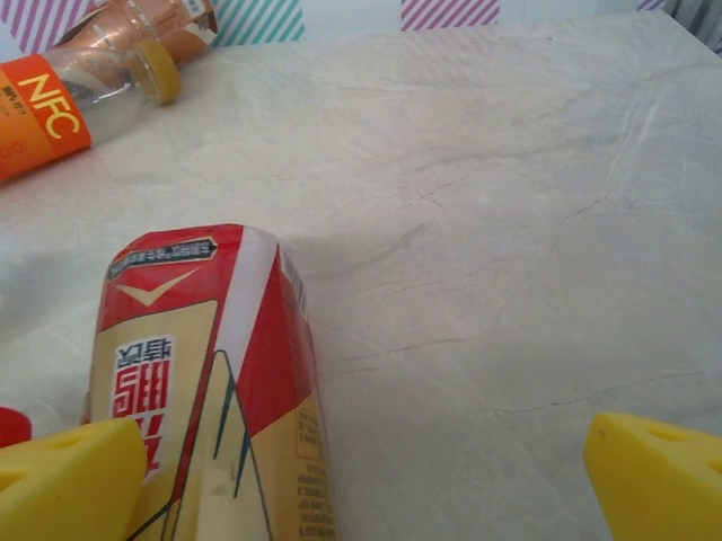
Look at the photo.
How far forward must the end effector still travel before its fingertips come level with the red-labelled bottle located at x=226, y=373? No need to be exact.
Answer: Roughly 2 cm.
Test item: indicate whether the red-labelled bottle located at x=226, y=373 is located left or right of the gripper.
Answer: For the red-labelled bottle located at x=226, y=373, it's left.
